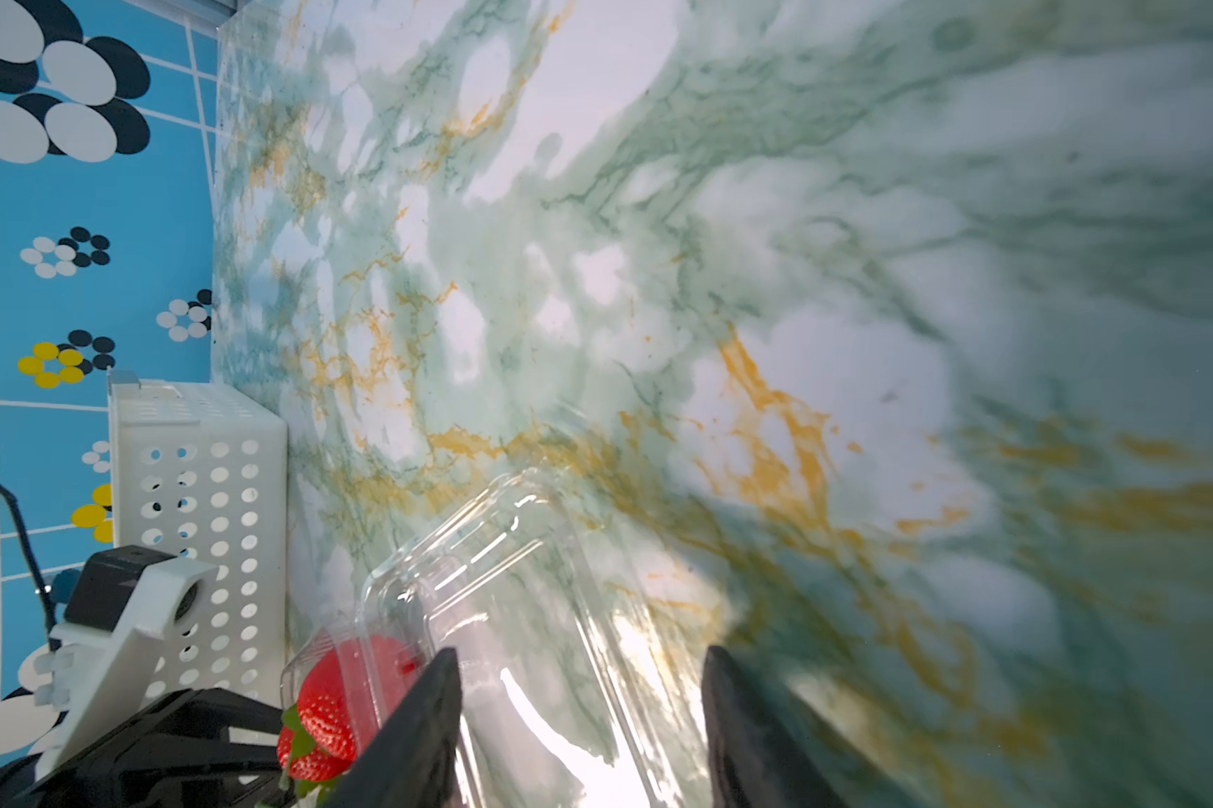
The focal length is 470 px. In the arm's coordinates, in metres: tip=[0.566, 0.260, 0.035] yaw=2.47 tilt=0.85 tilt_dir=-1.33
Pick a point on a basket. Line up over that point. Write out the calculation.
Basket: at (198, 470)
Going straight down, the gripper lands at: (626, 641)
Offset right in the picture ≈ -0.278 m
Offset up in the picture ≈ 0.019 m
Picture right, in the arm's axes = (cos(yaw), sin(yaw)) = (cos(2.47), sin(2.47)) = (-0.783, 0.622)
Picture up, in the arm's axes = (-sin(yaw), cos(yaw)) = (-0.622, -0.783)
Move = offset right × picture right + offset up × picture up = -0.278 × (-0.783, 0.622) + 0.019 × (-0.622, -0.783) = (0.206, -0.188) m
Goal = tip + move = (0.566, 0.260) + (0.206, -0.188) = (0.772, 0.072) m
Distance to move = √(0.206² + (-0.188)²) = 0.279 m
Lined up to begin with (within 0.02 m)? 0.279 ≥ 0.02, so no
